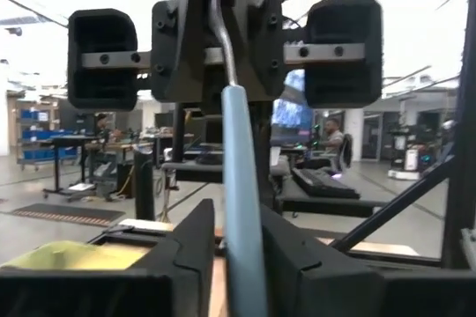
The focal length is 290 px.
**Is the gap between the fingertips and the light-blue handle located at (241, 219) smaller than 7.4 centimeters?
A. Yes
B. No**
A

